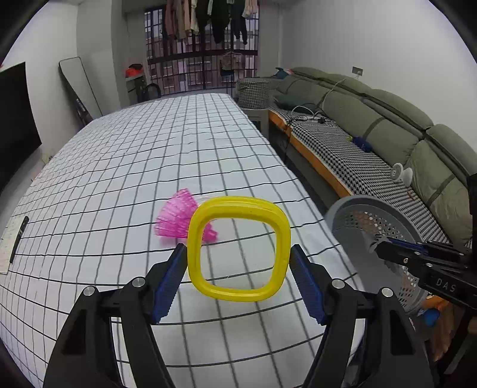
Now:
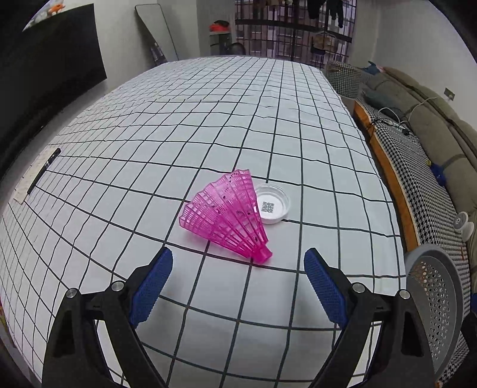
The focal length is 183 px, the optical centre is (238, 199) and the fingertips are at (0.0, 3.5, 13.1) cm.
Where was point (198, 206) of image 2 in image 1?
[165, 216]
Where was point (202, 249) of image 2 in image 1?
[173, 246]
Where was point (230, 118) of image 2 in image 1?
[164, 160]
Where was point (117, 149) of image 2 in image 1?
[85, 204]
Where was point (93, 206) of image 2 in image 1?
[83, 249]
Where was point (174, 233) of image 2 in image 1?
[152, 243]
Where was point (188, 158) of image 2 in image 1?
[144, 196]
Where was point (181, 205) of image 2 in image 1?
[150, 226]
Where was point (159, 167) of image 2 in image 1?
[125, 208]
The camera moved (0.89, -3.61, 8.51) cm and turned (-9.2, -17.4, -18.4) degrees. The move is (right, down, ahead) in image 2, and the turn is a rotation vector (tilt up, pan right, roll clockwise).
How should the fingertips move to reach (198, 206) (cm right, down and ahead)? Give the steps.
Same point in image 1: (165, 216)
Lens distortion: small
With the camera's turn undone = (165, 216) rotated by (9.2, 17.4, 18.4) degrees = (226, 173)
Disparity in y = 173 - 206 = -33 px
Pixels from centre = 173 - 199 = -26 px
Depth = (focal length * move down - pixels from centre * move ahead) / disparity = (183 * (-3.61) - (-26) * 8.51) / (-33) = (-660.63 - (-221.26)) / (-33) = -439.37 / (-33) = 13.3 cm
Right of the camera = (x - centre x) * depth / focal length = (198 - 238) * 13.3 / 183 = -2.9 cm
Down from the camera = (y - centre y) * depth / focal length = (206 - 199) * 13.3 / 183 = 0.5 cm
Offset = (right, down, depth) - fingertips = (-2.9, 0.5, 13.3) - (0.0, 3.5, 13.1) = (-2.9, -3.0, 0.2) cm
Between the fingers? no
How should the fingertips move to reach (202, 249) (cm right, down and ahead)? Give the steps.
Same point in image 1: (173, 246)
Lens distortion: small
With the camera's turn undone = (173, 246) rotated by (9.2, 17.4, 18.4) degrees = (225, 202)
Disparity in y = 202 - 249 = -47 px
Pixels from centre = 202 - 199 = 3 px
Depth = (focal length * move down - pixels from centre * move ahead) / disparity = (183 * (-3.61) - 3 * 8.51) / (-47) = (-660.63 - 25.53) / (-47) = -686.16 / (-47) = 14.6 cm
Right of the camera ~ -3.0 cm
Down from the camera ~ 4.1 cm
Offset = (right, down, depth) - fingertips = (-3.0, 4.1, 14.6) - (0.0, 3.5, 13.1) = (-3.0, 0.6, 1.5) cm
Between the fingers? maybe
